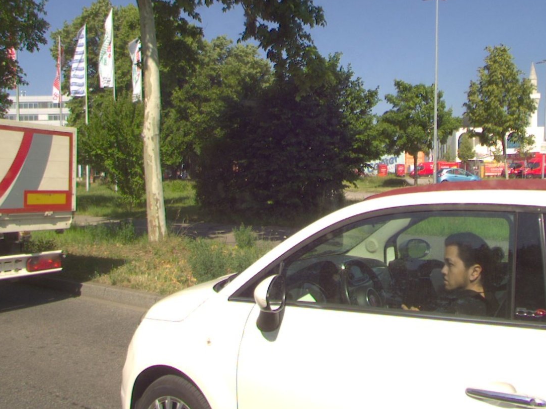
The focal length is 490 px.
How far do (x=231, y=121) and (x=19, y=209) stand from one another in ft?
36.6

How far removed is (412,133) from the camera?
33796 mm

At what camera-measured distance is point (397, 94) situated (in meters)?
35.7

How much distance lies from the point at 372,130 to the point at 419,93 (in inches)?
823

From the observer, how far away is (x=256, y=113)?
15.7 metres

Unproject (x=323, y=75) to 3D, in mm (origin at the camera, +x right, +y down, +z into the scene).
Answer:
(1132, -2735, 10717)

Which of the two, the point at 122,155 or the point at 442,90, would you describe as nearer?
the point at 122,155

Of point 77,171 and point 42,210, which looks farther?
point 77,171

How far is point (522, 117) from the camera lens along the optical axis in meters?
18.5

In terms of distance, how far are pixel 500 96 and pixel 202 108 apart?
15.7 m

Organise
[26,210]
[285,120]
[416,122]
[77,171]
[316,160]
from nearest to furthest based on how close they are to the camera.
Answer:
[26,210]
[77,171]
[285,120]
[316,160]
[416,122]

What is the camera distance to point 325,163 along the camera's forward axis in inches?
610

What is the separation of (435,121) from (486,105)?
12.9 m

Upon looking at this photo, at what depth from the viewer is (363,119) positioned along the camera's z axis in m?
16.5

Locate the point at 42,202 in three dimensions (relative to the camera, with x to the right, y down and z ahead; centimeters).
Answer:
(-274, -3, 603)

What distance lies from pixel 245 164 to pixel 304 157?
376 centimetres

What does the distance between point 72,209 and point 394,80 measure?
1292 inches

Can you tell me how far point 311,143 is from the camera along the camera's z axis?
16703 mm

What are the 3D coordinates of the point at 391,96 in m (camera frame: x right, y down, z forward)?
(8.85, -7.78, 36.21)

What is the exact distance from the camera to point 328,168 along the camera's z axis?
50.2 feet

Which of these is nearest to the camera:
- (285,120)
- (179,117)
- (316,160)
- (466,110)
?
(285,120)

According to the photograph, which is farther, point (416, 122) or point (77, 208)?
point (416, 122)

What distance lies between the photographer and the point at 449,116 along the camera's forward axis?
3522cm
